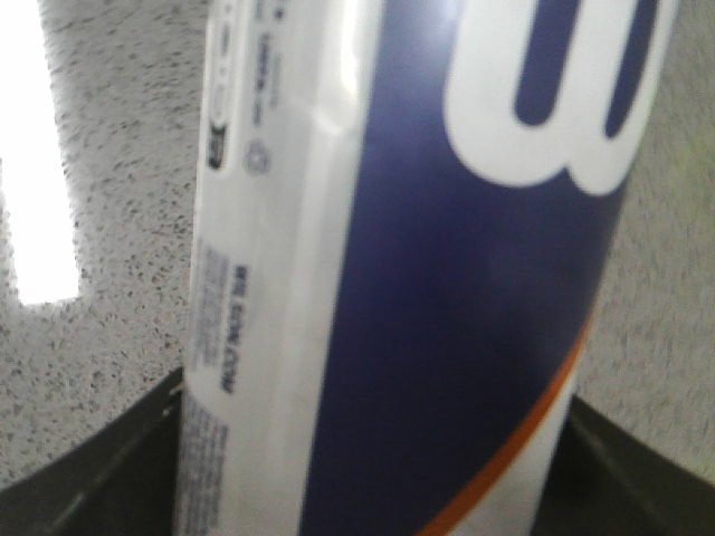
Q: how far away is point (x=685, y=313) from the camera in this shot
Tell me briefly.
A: Point (x=685, y=313) appears at a camera distance of 0.308m.
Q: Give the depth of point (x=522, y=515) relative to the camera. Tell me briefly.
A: The camera sees point (x=522, y=515) at a depth of 0.081m.
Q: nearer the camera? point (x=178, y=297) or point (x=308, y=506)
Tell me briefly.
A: Of point (x=178, y=297) and point (x=308, y=506), nearest the camera position is point (x=308, y=506).
